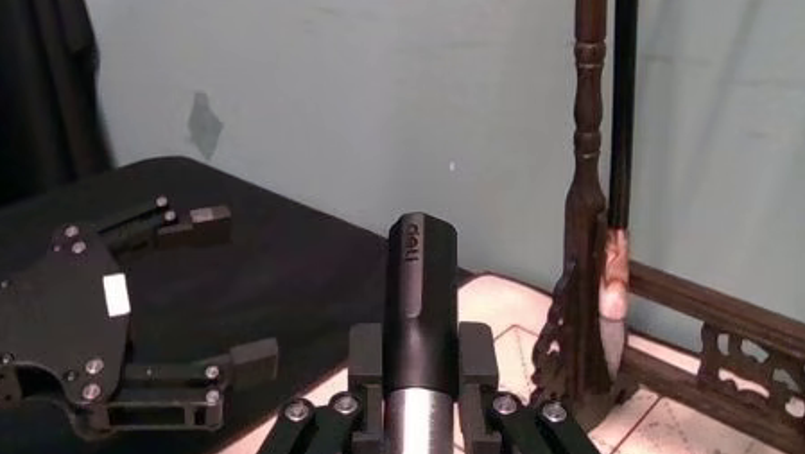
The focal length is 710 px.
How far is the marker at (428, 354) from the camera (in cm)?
16.1
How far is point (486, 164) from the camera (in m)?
0.49
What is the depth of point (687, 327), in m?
0.40
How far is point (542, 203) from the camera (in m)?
0.47
